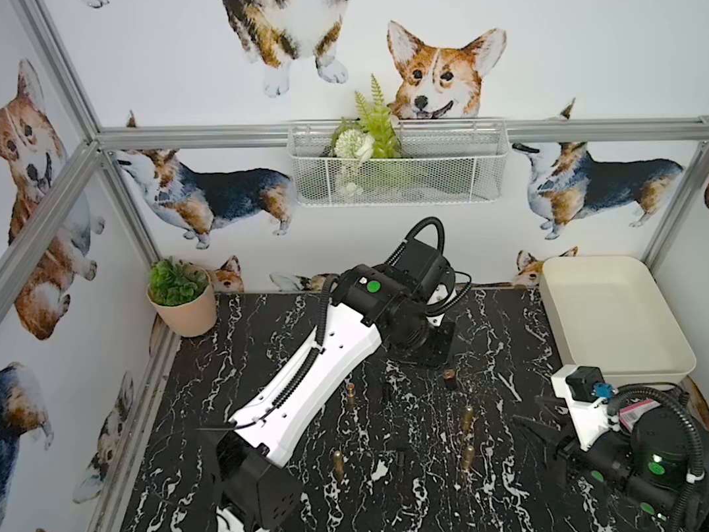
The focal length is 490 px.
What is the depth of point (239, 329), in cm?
117.2
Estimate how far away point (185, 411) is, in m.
1.022
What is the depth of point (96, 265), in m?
0.948
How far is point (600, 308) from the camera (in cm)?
111.3
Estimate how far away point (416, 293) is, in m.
0.629
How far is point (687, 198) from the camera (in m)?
1.050
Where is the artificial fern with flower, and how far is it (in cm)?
(369, 136), 83.2 cm
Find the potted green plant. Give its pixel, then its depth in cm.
(182, 291), 105.5 cm
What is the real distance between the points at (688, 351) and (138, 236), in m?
1.208
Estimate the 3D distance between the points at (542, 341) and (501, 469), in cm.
33.8
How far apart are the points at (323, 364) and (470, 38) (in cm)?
66.2
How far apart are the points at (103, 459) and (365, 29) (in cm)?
93.6
